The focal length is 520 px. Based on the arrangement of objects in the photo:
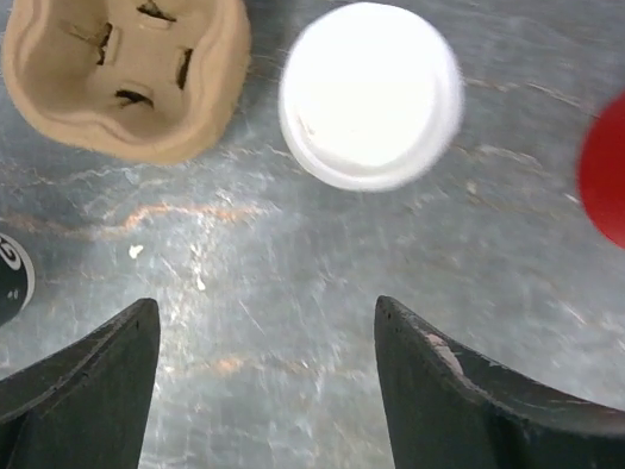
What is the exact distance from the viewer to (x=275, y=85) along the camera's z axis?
1.022ft

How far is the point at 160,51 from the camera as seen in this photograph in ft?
0.898

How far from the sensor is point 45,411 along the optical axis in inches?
2.80

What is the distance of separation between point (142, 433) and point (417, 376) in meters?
0.069

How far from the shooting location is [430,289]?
0.329 metres

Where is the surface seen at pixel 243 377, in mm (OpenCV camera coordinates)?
(-46, 95, 338)

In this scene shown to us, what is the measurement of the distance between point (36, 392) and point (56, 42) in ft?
0.718

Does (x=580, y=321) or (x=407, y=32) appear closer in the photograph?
(x=407, y=32)

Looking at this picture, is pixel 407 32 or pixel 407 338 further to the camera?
pixel 407 32

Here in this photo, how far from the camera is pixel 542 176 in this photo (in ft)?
1.048

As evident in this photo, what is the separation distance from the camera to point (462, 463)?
0.268ft

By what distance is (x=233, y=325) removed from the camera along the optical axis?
333 mm

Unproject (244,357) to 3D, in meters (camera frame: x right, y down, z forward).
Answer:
(-0.045, 0.081, 0.336)

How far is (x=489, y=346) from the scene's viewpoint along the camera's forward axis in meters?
0.334

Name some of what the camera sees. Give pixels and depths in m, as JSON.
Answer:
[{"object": "cardboard cup carrier", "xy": [127, 55], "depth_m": 0.274}]

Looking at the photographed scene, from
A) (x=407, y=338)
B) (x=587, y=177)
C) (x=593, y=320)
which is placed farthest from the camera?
(x=593, y=320)

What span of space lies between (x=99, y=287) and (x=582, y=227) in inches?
12.05

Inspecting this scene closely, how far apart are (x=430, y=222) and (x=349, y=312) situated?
0.076m
